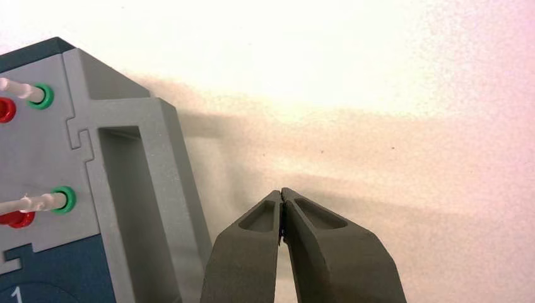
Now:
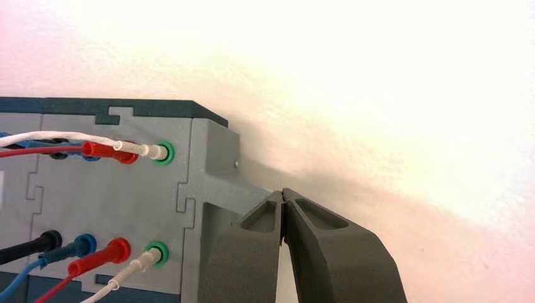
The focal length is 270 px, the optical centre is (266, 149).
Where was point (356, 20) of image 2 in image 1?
out of view
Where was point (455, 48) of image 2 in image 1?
out of view
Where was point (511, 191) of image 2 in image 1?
[272, 72]
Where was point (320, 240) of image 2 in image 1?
on the gripper
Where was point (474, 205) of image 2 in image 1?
[247, 94]
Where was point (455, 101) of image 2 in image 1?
[205, 14]
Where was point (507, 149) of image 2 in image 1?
[257, 39]
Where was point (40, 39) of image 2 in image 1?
out of view
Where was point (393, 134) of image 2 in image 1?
[163, 59]
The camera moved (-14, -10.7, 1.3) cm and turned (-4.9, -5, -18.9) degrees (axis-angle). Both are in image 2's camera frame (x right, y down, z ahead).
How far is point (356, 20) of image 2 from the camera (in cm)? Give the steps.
Match in image 1: out of view, so can't triangulate
Depth ≈ 22.6 cm
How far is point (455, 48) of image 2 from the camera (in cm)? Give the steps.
Match in image 1: out of view, so can't triangulate
Depth ≈ 21.3 cm
